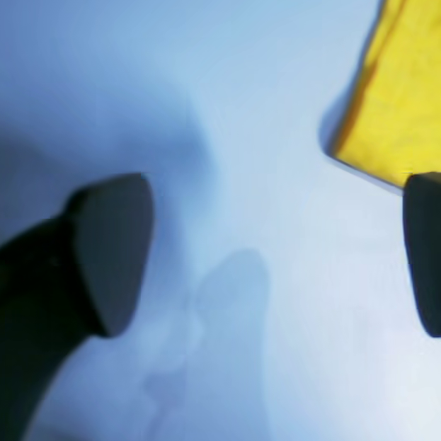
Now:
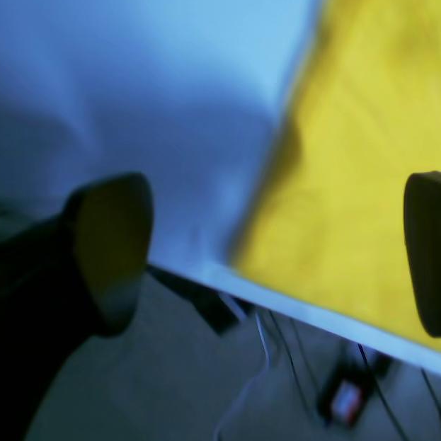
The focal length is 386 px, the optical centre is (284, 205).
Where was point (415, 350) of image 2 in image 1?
out of view
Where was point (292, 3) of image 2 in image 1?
[203, 229]
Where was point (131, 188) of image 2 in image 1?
on the gripper
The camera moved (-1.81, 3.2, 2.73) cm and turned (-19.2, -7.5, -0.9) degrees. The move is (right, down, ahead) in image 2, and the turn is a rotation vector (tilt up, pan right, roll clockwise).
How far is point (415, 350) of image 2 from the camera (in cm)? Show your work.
In image 1: out of view, so can't triangulate
Depth ≈ 19.0 cm
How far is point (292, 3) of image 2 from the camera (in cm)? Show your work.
In image 1: (203, 229)
Lens distortion: small
Corrected for the turn = (203, 229) rotated by (19.2, 7.5, 0.9) degrees = (254, 97)
Shift in y = 97 − 3 = 94 px
Pixels from centre = 97 − 205 = -108 px
Depth = (focal length × move down − pixels from centre × move ahead) / shift = (386 × 3.2 − (-108) × 2.73) / 94 = (1235.2 − (-294.84)) / 94 = 1530.04 / 94 = 16.3 cm
